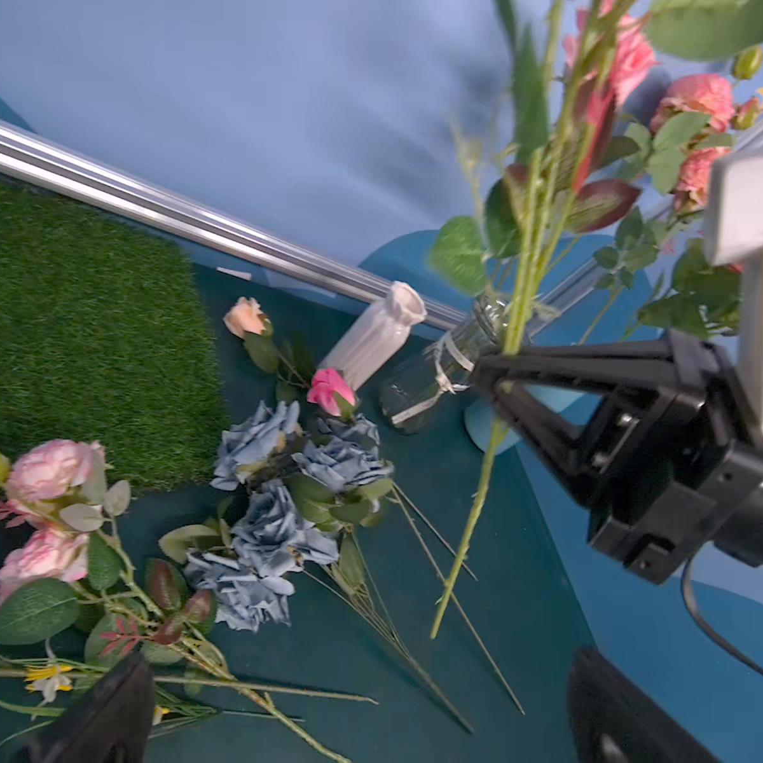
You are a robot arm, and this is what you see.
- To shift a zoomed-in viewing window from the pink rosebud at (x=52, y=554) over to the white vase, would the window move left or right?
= right
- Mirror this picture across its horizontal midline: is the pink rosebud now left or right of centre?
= left
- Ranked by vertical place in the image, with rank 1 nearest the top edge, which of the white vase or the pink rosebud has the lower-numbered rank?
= the white vase
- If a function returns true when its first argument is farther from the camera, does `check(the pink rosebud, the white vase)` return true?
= no
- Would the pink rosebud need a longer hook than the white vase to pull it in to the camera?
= no
